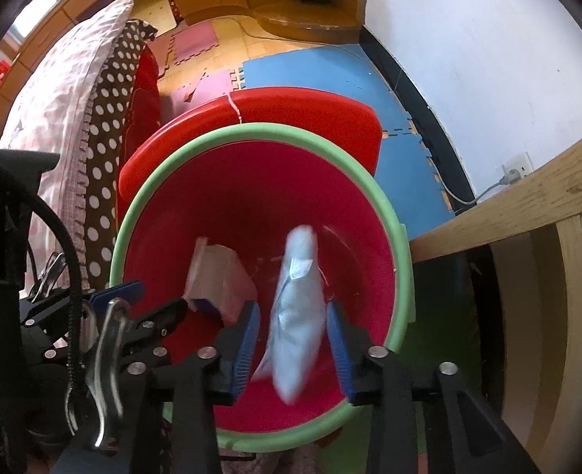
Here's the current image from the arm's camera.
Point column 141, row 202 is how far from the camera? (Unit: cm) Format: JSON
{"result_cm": 18.3}
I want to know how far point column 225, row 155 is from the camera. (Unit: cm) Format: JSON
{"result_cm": 19.9}
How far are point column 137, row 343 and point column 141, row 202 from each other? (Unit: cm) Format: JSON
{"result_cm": 13.7}
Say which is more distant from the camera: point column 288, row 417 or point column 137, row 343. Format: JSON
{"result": "point column 288, row 417"}
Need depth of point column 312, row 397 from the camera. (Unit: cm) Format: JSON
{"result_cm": 14.4}
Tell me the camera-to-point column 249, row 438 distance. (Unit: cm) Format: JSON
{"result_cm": 11.2}
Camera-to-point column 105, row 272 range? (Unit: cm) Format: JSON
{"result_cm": 34.0}
